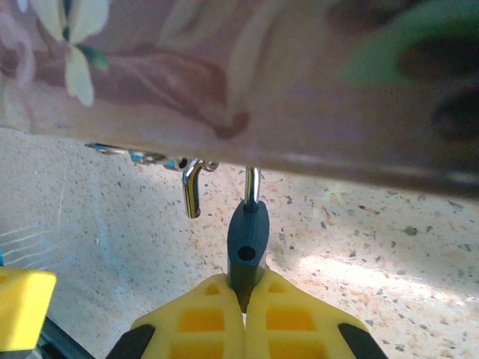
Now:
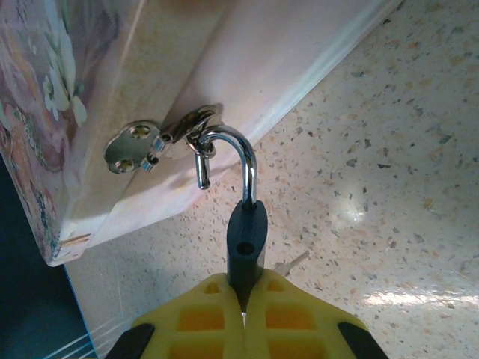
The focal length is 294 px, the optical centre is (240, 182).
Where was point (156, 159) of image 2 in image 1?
moved
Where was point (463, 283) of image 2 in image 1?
out of view
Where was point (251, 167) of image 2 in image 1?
moved
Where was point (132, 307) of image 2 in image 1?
[77, 224]
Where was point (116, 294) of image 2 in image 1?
[55, 202]
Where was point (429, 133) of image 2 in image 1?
out of view
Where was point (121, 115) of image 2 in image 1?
moved
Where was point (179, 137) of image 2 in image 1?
moved
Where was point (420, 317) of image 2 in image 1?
out of view
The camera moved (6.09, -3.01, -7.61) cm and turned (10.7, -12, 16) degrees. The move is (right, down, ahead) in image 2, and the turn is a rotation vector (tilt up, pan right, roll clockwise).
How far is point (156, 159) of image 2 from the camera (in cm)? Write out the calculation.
Same point in image 1: it moved, so can't triangulate
Depth by eye: about 8.2 cm
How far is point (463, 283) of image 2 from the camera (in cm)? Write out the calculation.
Same point in image 1: out of view, so can't triangulate
Depth by eye: about 9.8 cm
